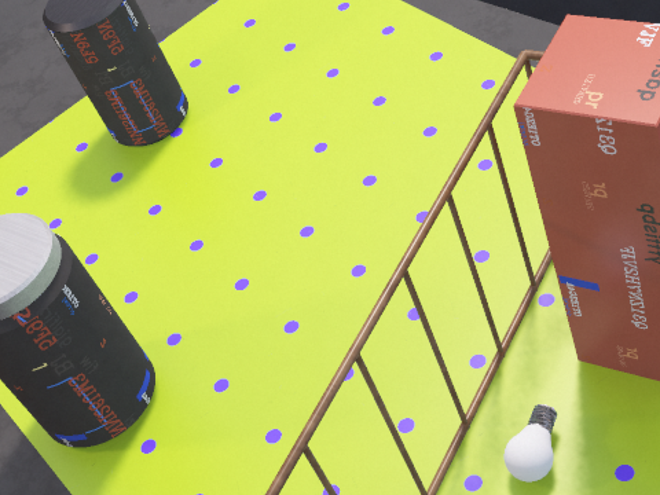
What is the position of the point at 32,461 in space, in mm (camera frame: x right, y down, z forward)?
(-188, 135, 761)

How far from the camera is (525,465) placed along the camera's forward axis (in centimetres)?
62.4

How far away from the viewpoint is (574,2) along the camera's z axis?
1.303 metres

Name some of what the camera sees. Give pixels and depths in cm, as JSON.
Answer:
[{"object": "can", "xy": [116, 58], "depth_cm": 87.5}, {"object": "box", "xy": [630, 191], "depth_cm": 54.7}]

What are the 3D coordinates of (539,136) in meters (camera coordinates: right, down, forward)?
(0.097, -0.051, 0.549)

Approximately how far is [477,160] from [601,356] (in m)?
0.200

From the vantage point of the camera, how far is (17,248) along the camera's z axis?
2.216ft

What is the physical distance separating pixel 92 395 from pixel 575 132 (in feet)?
1.115

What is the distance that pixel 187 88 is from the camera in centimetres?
97.2

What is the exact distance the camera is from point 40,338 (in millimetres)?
674

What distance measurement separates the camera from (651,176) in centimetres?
53.2

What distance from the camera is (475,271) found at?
64.4 centimetres

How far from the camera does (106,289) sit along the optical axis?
0.844m
